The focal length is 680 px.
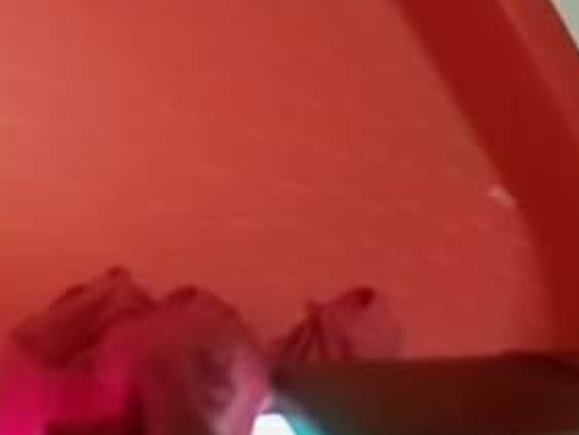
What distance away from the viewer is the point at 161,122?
0.390 feet

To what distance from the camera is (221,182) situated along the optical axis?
0.408ft

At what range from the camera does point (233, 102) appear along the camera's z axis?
125 millimetres

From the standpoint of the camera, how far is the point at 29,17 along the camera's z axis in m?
0.108

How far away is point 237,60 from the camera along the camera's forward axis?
0.125 meters

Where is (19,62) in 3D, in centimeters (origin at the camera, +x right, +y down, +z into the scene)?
(-4.4, -2.6, 10.7)

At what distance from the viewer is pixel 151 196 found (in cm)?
11.8

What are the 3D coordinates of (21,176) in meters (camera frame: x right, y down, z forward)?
(-0.044, -0.007, 0.108)

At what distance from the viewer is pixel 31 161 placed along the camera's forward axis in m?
0.108

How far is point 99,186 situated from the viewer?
114 mm

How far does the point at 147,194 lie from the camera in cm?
11.8
